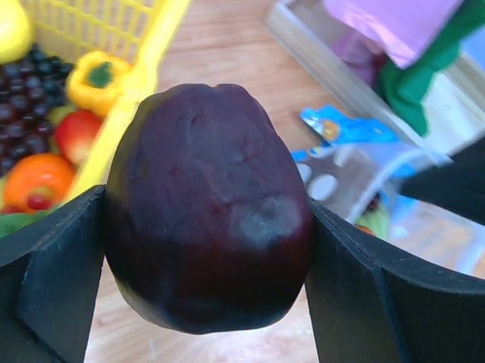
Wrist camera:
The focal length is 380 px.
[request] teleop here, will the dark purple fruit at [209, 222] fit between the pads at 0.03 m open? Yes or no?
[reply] No
